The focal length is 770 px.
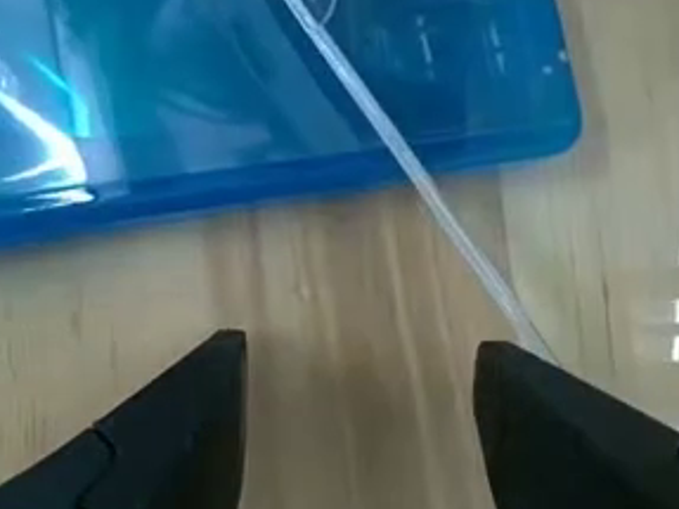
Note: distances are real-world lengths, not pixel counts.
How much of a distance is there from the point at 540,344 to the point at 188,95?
0.065 meters

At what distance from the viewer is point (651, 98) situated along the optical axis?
0.135 metres

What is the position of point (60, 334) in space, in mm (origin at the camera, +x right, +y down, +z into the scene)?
(-36, 10, 96)

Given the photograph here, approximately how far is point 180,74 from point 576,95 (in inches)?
2.57

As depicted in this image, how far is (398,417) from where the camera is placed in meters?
0.111

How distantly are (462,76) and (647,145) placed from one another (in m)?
0.037

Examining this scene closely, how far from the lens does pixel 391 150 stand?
0.376ft

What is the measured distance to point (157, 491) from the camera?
2.46 inches

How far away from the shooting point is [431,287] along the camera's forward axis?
115 millimetres

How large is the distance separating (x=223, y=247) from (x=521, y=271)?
47mm

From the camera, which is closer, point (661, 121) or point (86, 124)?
point (86, 124)

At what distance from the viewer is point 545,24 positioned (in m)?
0.127

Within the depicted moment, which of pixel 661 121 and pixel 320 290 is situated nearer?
pixel 320 290

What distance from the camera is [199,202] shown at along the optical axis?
0.342 ft

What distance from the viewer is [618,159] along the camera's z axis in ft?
0.427

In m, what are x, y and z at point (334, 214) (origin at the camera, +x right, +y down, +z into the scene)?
(-0.001, -0.006, 0.111)

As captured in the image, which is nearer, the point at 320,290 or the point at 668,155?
the point at 320,290

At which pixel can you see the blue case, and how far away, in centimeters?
(20, 24), 9.9 centimeters
